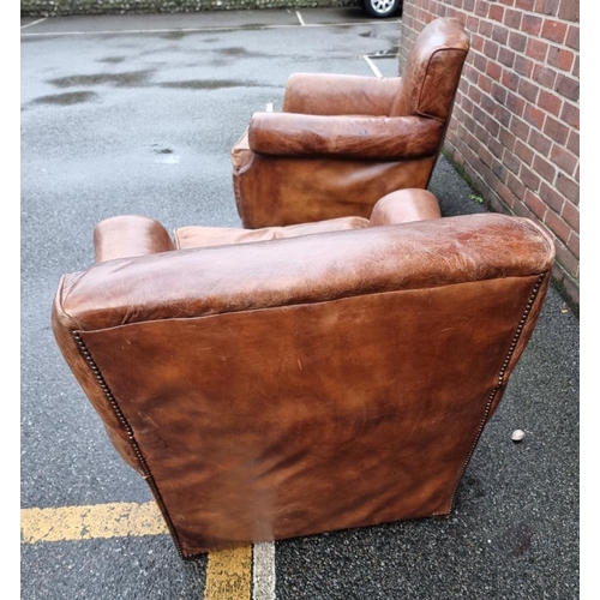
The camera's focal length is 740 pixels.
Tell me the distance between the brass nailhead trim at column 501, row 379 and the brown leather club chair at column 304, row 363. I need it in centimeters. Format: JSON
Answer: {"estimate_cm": 35}
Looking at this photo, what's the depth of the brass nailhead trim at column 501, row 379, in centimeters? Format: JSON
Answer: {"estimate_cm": 122}
